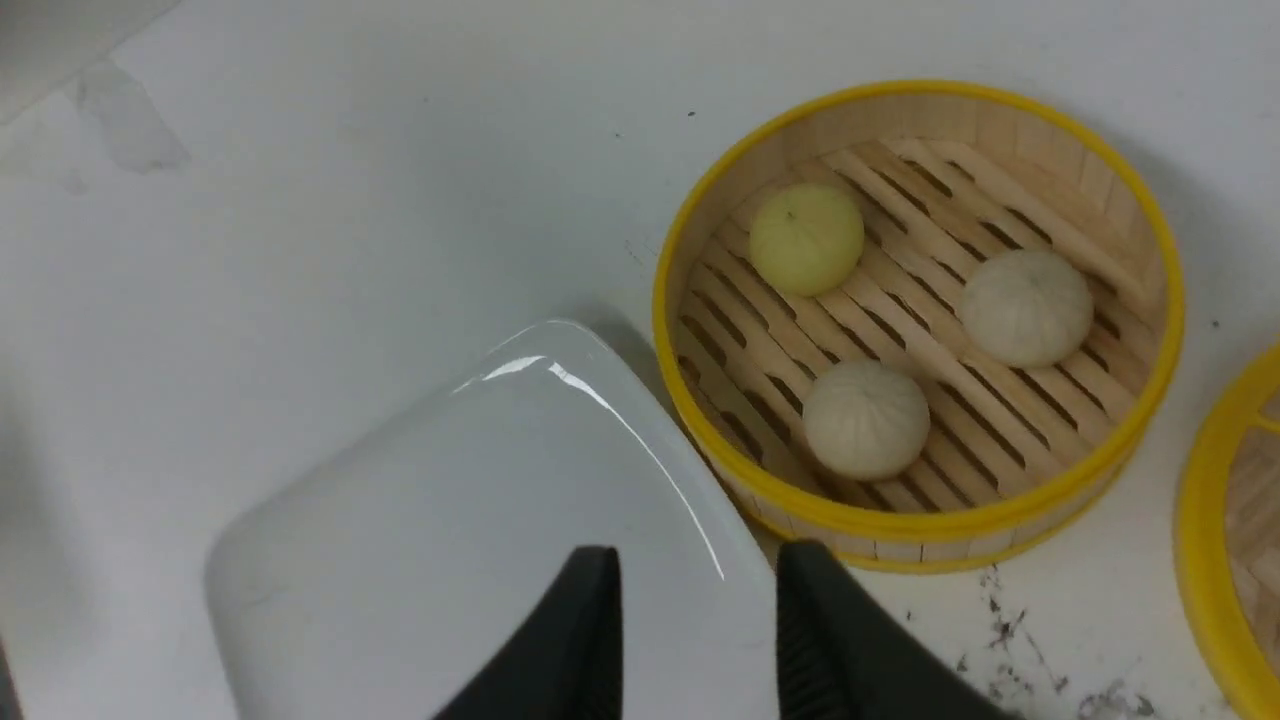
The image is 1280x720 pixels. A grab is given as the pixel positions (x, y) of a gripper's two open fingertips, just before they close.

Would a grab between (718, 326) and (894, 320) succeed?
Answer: No

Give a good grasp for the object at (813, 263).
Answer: [[734, 269], [888, 242]]

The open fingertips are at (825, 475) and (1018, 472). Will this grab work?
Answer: No

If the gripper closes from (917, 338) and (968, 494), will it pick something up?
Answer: No

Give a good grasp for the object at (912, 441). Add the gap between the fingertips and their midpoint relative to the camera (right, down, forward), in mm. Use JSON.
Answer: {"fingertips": [[783, 433], [953, 421]], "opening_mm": 74, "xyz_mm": [93, 23, 408]}

